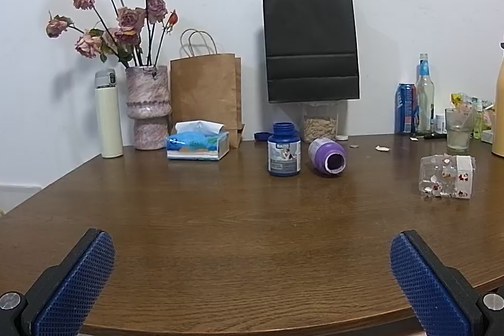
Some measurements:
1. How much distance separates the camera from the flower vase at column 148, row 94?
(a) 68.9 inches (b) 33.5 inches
(b) 33.5 inches
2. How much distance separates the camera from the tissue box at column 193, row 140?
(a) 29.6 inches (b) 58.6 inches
(a) 29.6 inches
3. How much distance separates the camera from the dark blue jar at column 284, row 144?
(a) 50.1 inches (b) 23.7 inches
(b) 23.7 inches
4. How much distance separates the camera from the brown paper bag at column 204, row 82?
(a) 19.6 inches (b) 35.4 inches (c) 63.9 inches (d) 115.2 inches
(b) 35.4 inches
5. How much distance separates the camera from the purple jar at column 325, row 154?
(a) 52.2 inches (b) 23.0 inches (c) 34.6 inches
(b) 23.0 inches
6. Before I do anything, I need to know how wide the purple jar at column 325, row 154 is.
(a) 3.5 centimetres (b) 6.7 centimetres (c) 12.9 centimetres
(b) 6.7 centimetres
